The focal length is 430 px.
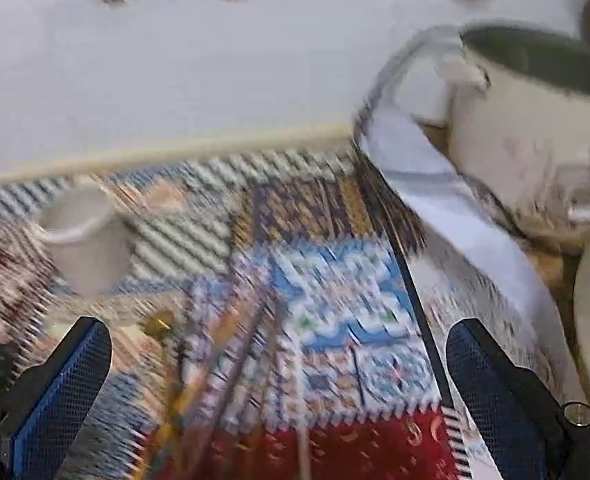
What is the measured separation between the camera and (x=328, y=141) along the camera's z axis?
0.58 meters

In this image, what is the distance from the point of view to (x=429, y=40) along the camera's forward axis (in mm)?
505

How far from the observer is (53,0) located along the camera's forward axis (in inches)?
15.78

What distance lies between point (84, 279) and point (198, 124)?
263 millimetres

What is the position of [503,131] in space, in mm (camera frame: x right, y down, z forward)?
(212, -105, 385)

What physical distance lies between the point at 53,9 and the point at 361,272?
0.48 m

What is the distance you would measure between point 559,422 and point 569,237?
1.417ft

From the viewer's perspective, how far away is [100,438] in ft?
1.00

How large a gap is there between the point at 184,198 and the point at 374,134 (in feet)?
0.83

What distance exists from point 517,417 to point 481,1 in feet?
1.88

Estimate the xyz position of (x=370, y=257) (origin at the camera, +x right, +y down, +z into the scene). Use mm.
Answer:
(81, 19, 454)

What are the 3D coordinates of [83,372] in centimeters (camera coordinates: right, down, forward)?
(-5.1, 3.3, 9.3)

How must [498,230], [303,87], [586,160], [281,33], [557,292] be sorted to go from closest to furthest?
[586,160], [557,292], [498,230], [281,33], [303,87]

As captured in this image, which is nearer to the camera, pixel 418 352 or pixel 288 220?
pixel 418 352

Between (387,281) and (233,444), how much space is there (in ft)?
0.72

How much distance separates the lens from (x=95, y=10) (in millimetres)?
423

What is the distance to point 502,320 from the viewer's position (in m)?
0.32

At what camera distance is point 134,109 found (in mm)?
522

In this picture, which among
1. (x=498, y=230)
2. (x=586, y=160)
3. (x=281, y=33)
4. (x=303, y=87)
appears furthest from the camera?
(x=303, y=87)

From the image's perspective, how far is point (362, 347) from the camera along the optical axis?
37.2 cm

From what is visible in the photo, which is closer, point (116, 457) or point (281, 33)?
point (116, 457)

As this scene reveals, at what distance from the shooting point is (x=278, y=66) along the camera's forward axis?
51.2 cm
